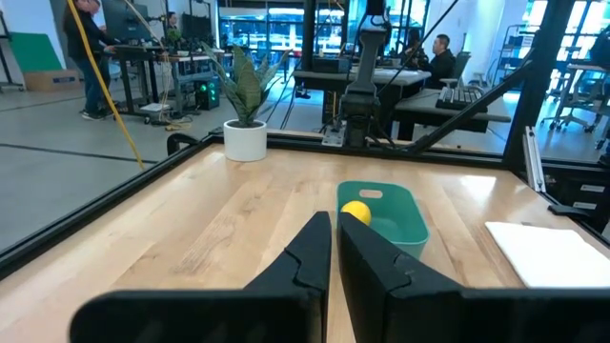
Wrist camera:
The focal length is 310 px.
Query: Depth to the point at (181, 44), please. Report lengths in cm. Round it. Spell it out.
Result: three hundred ninety-eight centimetres
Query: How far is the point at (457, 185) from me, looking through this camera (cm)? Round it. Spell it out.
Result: sixty-one centimetres
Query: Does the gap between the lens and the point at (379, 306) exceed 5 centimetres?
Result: yes
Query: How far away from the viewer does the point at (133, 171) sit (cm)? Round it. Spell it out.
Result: two hundred sixty centimetres
